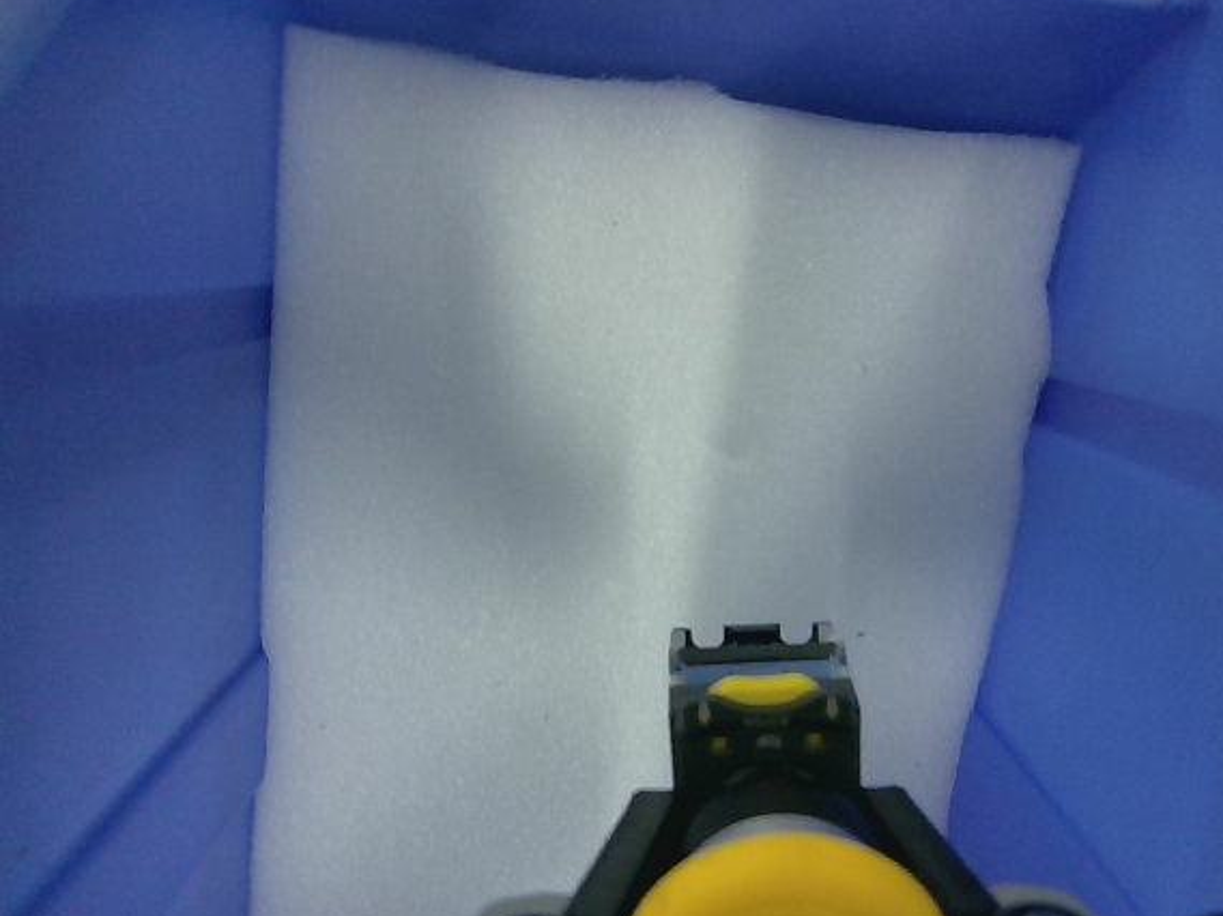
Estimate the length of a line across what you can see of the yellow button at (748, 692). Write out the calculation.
True size ~ 1.7 cm
Edge pixels: (710, 694), (819, 689)
Apparent size = sqrt((819 - 710)**2 + (694 - 689)**2) = 109 px
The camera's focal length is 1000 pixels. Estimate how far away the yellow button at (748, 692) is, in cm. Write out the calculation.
Depth = focal length * true size / apparent size = 1000 * 1.7 / 109 = 15.6 cm
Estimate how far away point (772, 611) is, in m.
0.241
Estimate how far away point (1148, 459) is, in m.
0.195
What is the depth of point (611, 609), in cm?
23.8
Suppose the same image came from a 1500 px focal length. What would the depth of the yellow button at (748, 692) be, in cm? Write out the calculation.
Depth = focal length * true size / apparent size = 1500 * 1.7 / 109 = 23.4 cm
